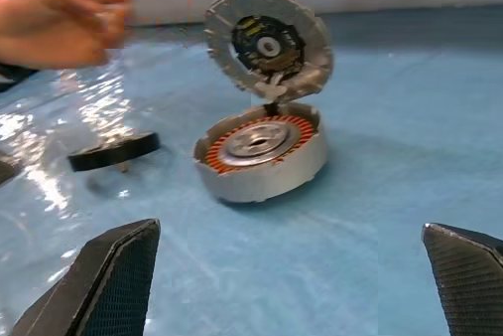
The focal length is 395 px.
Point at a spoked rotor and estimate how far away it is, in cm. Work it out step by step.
Pixel: (115, 149)
Endpoints: (73, 170), (158, 143)
Span in the image = √((158 − 73)² + (170 − 143)²) = 89 px
Actual span ≈ 8.0 cm
Distance = focal length × actual span / span in the image = 395 × 8.0 / 89 = 35.5 cm
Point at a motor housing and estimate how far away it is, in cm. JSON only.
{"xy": [261, 155], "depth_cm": 26.6}
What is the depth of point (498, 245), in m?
0.079
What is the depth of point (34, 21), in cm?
34.5
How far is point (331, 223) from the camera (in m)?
0.233
